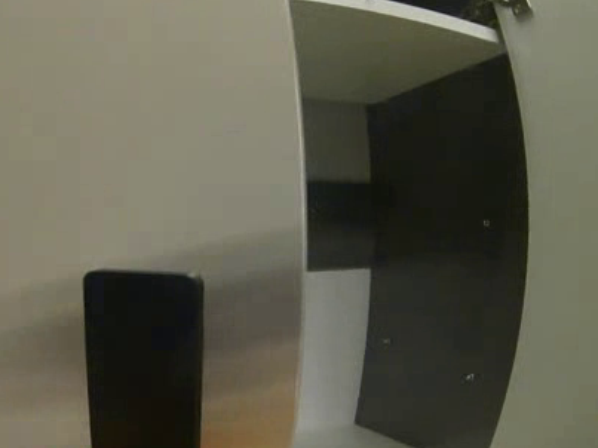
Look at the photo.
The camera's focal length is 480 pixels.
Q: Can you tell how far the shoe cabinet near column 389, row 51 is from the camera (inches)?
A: About 14.2 in
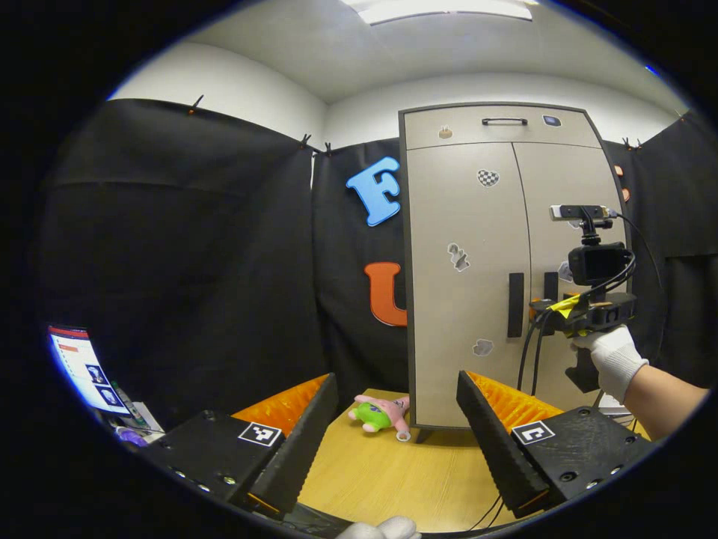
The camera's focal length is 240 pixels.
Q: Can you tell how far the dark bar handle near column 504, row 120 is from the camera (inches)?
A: About 13.4 in
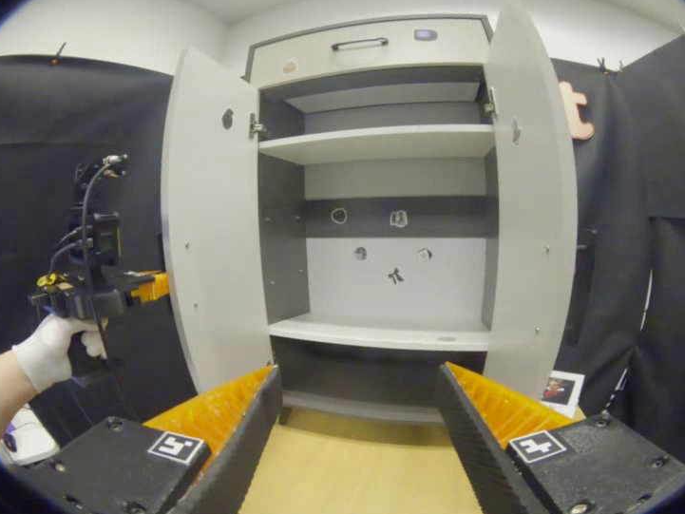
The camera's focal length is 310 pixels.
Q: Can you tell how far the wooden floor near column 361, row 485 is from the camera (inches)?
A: About 21.0 in
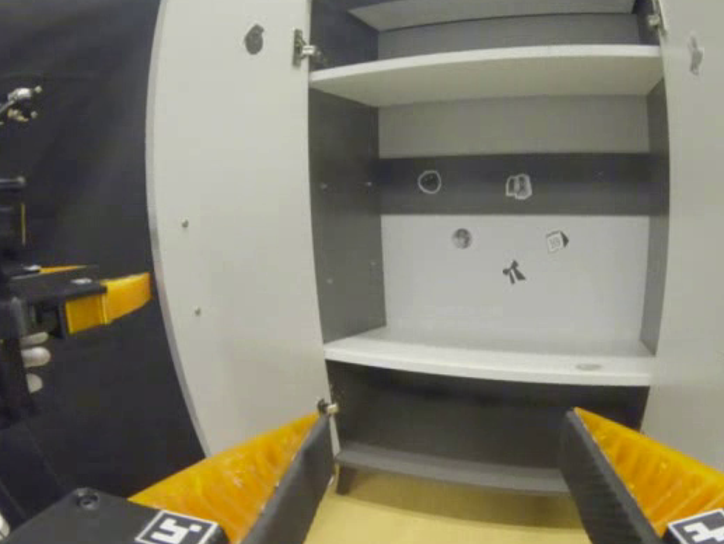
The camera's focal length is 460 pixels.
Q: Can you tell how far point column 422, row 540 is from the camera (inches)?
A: About 26.4 in
